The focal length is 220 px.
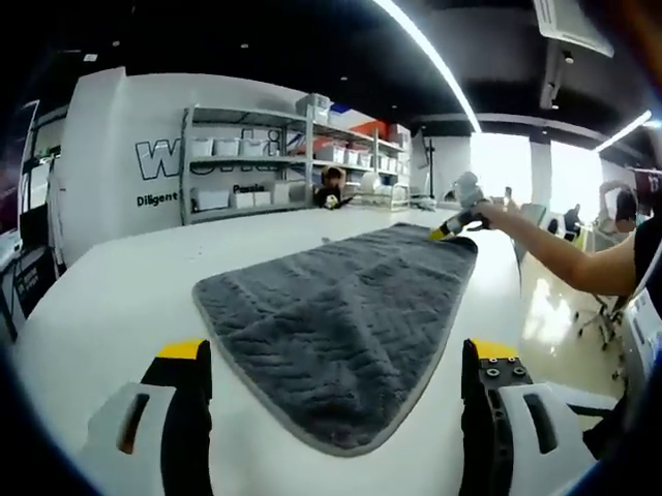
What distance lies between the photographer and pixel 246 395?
12.6cm

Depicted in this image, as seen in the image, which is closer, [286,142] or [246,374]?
[246,374]

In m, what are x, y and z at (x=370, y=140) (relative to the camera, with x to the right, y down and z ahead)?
(0.645, -1.928, 3.592)

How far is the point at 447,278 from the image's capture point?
32.5 centimetres

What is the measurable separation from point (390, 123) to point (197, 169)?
4.754m

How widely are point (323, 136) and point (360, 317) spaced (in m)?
3.870

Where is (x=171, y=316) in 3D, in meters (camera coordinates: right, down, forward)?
(-0.204, 0.087, 0.207)

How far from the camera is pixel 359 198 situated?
151.1cm

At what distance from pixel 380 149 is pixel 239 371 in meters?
5.053

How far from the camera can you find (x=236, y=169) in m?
2.558

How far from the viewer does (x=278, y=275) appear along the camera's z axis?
0.341 m

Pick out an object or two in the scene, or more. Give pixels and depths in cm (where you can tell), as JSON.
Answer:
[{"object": "person", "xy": [331, 188]}, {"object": "grey towel", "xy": [341, 310], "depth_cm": 24.2}, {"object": "white table", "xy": [114, 300]}]

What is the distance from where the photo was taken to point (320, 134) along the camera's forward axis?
3.354 meters

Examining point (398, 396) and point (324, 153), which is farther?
point (324, 153)

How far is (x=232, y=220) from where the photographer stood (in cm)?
99.2

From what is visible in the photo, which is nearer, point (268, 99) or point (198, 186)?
point (198, 186)

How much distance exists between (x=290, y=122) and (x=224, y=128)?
0.884 metres

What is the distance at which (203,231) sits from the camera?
731 mm
